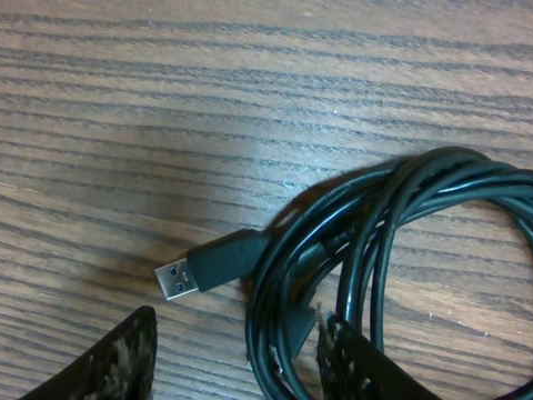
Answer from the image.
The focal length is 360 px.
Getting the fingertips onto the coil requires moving 52 millimetres right, 22 millimetres up and 33 millimetres forward.
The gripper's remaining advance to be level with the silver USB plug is 29 millimetres.
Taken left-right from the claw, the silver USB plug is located 12 millimetres left.
